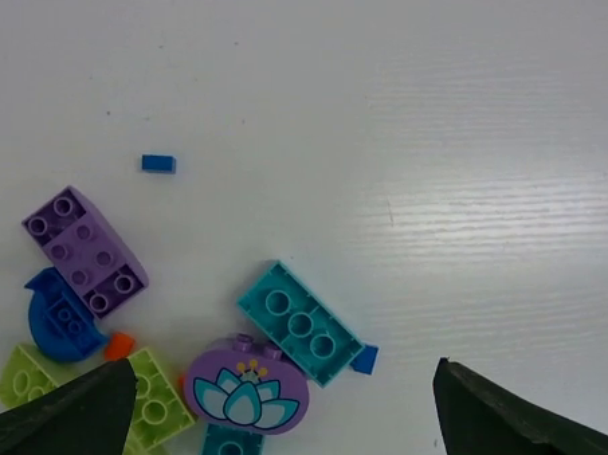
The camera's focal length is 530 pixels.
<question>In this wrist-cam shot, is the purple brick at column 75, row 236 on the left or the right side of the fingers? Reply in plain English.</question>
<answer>Relative to the gripper, the purple brick at column 75, row 236 is on the left.</answer>
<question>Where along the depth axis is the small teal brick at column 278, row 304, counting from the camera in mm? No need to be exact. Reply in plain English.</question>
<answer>Measured from the camera, the small teal brick at column 278, row 304 is 270 millimeters away.</answer>
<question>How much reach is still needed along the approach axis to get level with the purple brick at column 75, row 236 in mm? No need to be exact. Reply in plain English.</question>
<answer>Moving straight along its axis, the tool tip reaches the level of the purple brick at column 75, row 236 after 112 millimeters.</answer>
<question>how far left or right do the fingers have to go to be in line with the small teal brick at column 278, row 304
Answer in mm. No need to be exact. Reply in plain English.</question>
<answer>Measured left/right from the fingertips, the small teal brick at column 278, row 304 sits 6 millimeters to the left.</answer>
